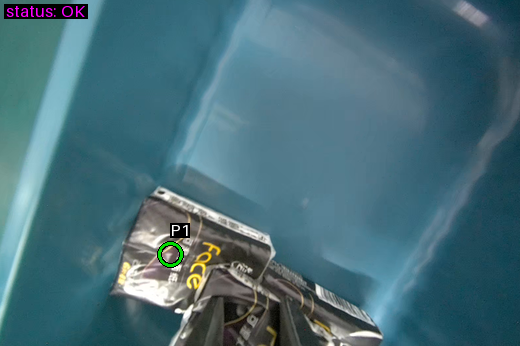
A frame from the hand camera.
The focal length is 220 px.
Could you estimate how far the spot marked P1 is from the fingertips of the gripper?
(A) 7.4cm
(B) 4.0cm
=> B
